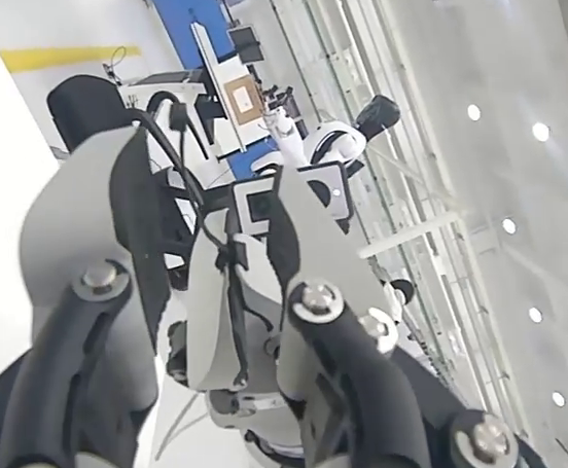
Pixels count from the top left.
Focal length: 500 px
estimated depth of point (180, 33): 16.3 feet
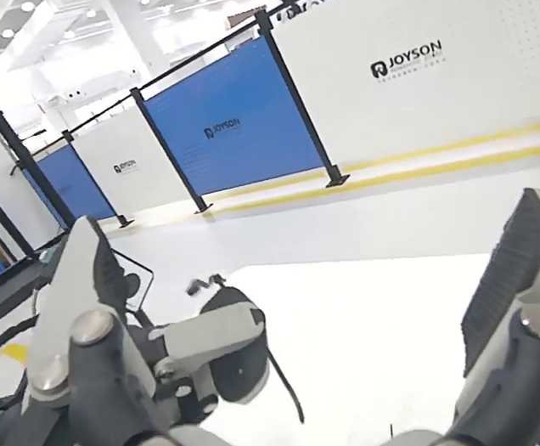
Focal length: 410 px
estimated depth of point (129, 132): 9.4 feet
